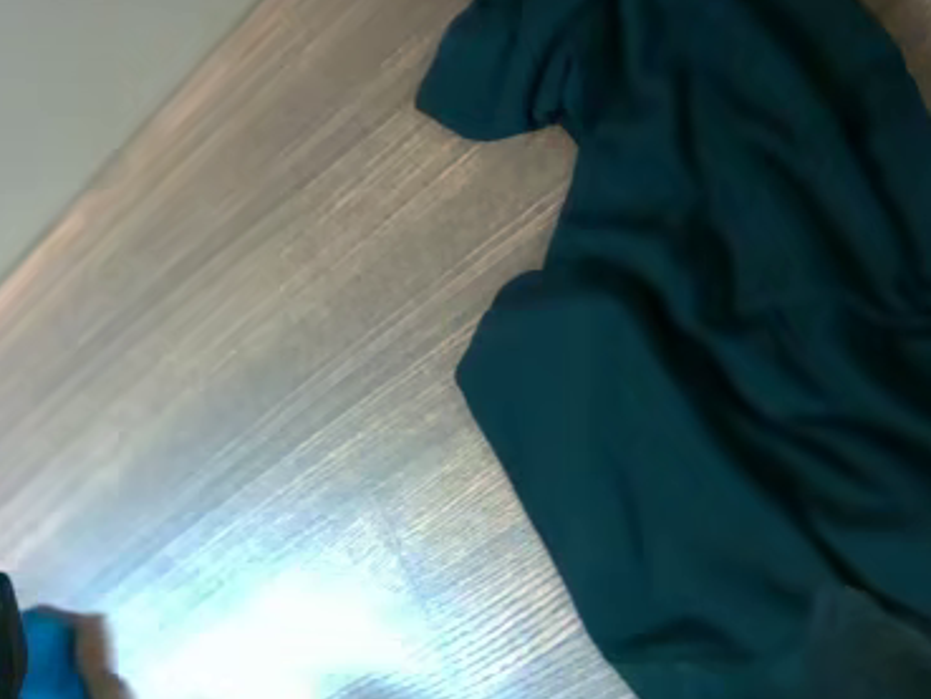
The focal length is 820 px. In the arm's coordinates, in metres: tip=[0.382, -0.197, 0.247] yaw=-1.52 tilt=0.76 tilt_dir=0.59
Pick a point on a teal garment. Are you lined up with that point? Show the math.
Teal garment: pixel (854, 369)
Where the gripper would land if it went straight down: (708, 532)
Gap right in the picture ≈ 0.052 m
Gap up in the picture ≈ 0.056 m
Picture right, in the arm's axes = (cos(yaw), sin(yaw)) = (cos(-1.52), sin(-1.52)) = (0.051, -0.999)
Picture up, in the arm's axes = (-sin(yaw), cos(yaw)) = (0.999, 0.051)
Move = gap right · picture right + gap up · picture up = 0.052 · (0.051, -0.999) + 0.056 · (0.999, 0.051) = (0.059, -0.049) m
New position = tip + move = (0.382, -0.197) + (0.059, -0.049) = (0.441, -0.246) m
Distance to move = √(0.059² + (-0.049)²) = 0.077 m
Lined up (within 0.02 m)? 0.077 ≥ 0.02, so no
